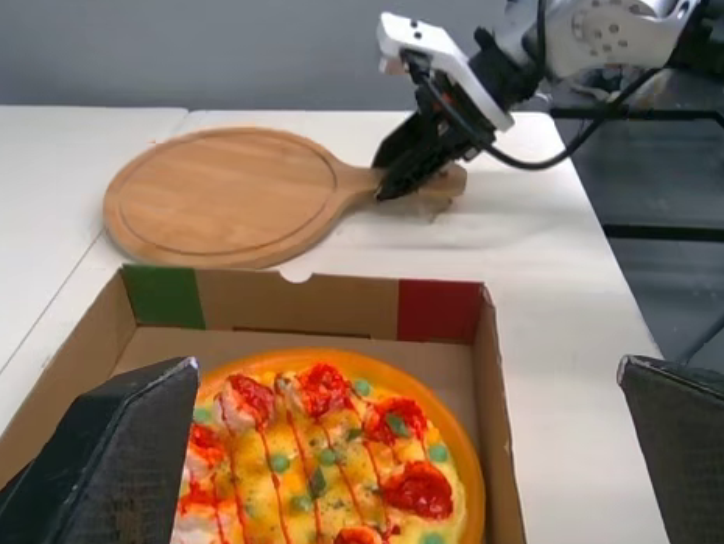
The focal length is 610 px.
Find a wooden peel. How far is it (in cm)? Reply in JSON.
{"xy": [221, 197], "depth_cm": 52.3}
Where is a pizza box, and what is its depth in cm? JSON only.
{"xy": [433, 329], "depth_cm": 38.6}
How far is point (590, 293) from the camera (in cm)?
42.3
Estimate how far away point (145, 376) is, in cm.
8.6
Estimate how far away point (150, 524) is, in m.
0.078
